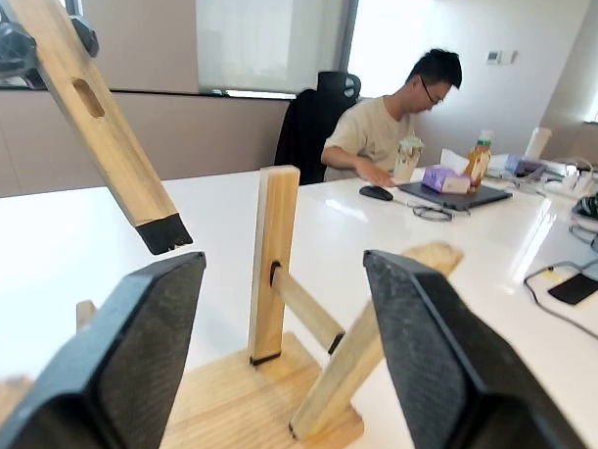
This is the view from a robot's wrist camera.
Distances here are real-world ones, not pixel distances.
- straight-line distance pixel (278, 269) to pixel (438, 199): 825 millimetres
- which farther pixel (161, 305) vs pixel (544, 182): Pixel (544, 182)
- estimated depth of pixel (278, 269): 268 millimetres
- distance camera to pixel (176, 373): 80 millimetres
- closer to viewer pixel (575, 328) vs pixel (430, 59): Pixel (575, 328)
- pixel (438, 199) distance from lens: 944 millimetres
